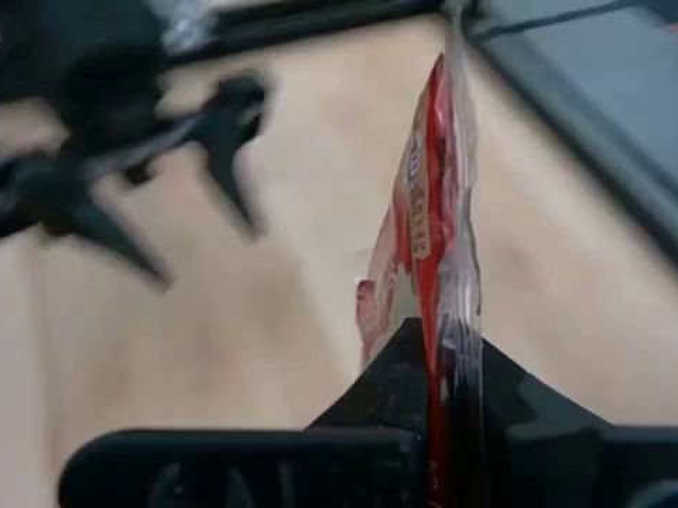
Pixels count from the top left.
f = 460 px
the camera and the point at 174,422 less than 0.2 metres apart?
No.
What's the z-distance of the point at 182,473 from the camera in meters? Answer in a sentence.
From the lens, the point at 182,473 is about 0.037 metres away.
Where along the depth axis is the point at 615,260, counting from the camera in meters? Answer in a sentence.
The camera is separated from the point at 615,260 by 0.383 metres.
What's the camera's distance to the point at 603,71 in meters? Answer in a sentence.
The point at 603,71 is at a depth of 1.909 metres.
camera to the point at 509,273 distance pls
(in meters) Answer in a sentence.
The estimated depth of the point at 509,273 from the camera is 0.376 metres.
